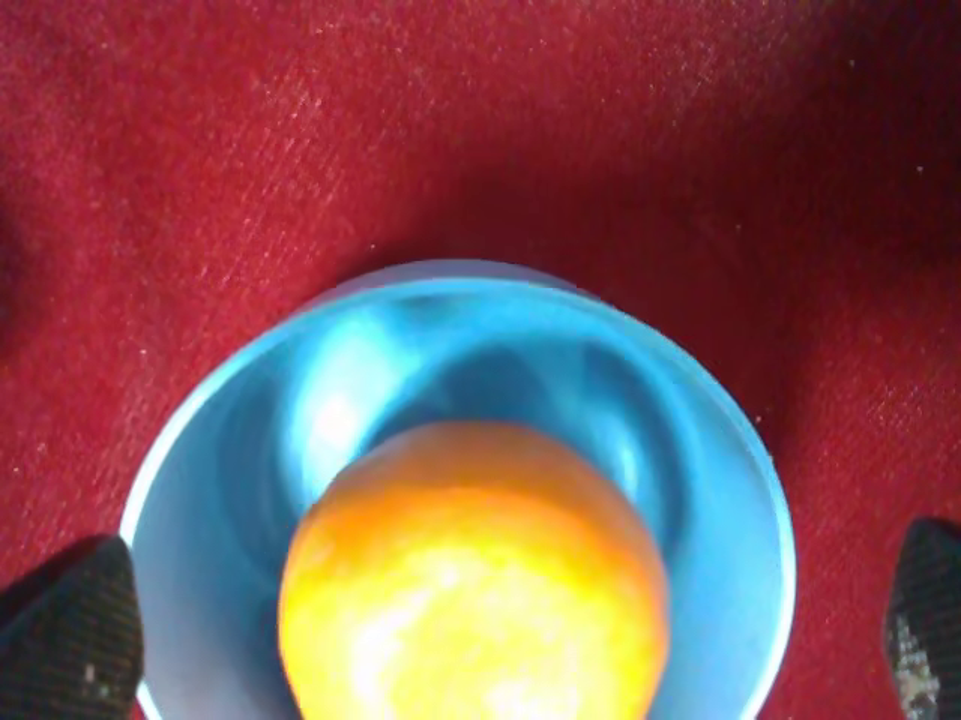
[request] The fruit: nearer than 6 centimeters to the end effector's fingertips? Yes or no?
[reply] yes
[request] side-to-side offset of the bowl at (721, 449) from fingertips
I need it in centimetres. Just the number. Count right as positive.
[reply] +4.2
